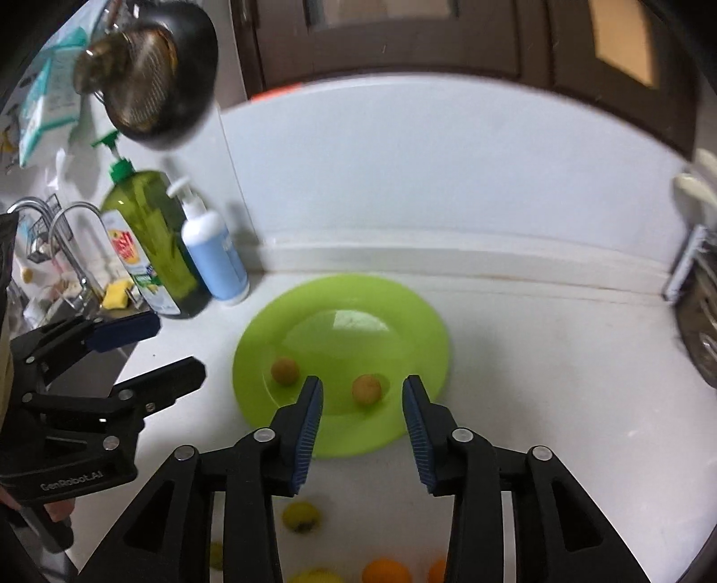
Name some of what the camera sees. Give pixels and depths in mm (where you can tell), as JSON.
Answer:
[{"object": "tap", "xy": [67, 251]}, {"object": "yellow-green fruit", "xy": [300, 515], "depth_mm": 157}, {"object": "orange", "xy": [385, 570]}, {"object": "green plate", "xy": [395, 314], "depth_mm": 305}]

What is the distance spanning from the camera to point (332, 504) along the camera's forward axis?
0.182 m

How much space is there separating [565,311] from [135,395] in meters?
0.420

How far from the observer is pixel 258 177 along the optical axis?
0.312m

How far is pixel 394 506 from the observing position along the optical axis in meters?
0.177

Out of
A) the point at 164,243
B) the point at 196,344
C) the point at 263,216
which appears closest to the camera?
the point at 164,243

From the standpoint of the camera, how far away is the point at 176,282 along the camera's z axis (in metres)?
0.313

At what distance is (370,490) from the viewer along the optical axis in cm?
18.9

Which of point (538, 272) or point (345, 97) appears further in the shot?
point (538, 272)

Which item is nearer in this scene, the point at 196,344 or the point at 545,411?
the point at 545,411

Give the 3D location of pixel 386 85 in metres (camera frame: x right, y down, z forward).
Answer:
(0.024, -0.226, 0.212)

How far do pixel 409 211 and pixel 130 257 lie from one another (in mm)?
371

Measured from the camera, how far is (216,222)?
0.290 meters

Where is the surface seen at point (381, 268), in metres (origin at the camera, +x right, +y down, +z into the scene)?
(0.026, -0.053, 0.371)

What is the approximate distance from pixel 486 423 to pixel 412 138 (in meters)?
0.294

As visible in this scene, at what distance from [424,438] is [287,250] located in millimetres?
346

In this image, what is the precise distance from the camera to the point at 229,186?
324 millimetres

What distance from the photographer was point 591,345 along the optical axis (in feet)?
0.814
